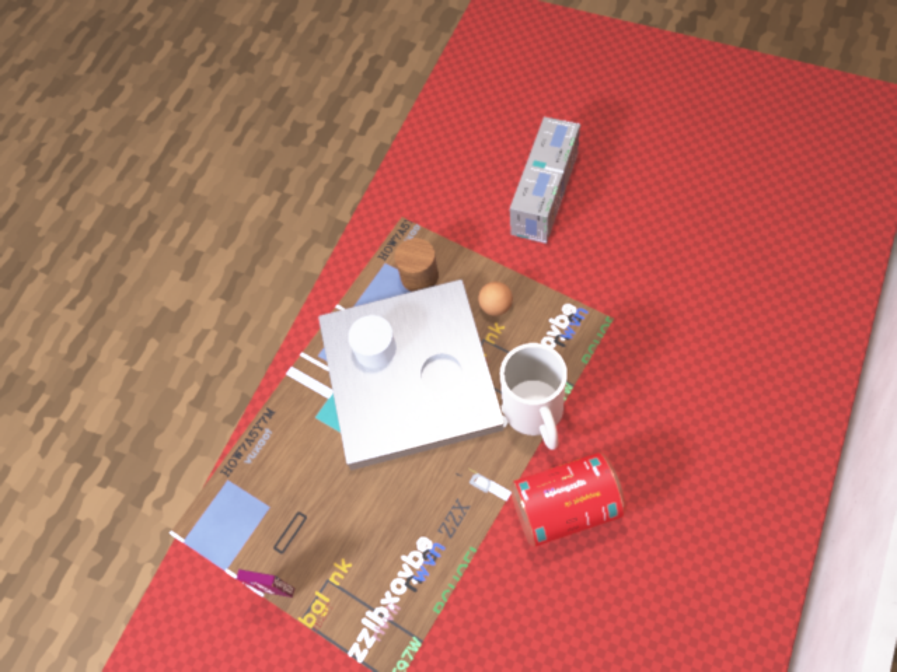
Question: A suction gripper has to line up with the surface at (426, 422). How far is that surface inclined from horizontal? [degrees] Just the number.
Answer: 0

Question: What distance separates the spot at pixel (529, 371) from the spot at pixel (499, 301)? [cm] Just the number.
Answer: 10

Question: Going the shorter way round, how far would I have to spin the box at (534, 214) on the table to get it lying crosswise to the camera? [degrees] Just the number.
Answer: 71

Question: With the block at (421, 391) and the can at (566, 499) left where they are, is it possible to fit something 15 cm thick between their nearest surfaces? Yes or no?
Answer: no

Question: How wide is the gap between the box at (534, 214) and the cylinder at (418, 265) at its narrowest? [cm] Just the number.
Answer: 11

